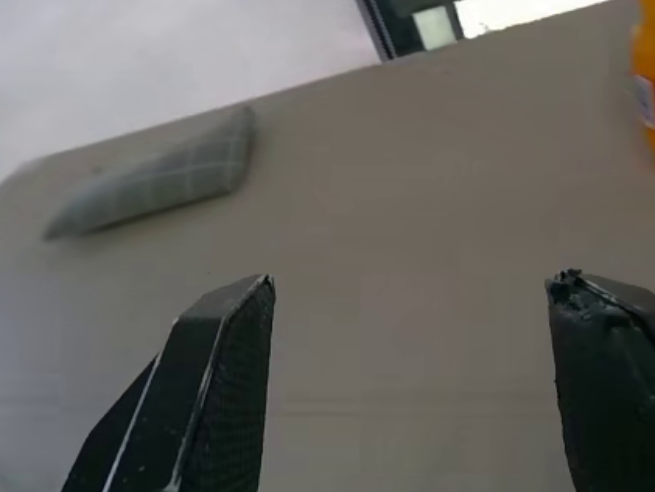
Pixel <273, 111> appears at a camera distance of 63.0 cm.
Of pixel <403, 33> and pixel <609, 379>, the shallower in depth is pixel <609, 379>.
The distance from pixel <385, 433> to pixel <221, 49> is 70.5 cm.
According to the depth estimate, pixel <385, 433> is 29.3 cm from the camera.
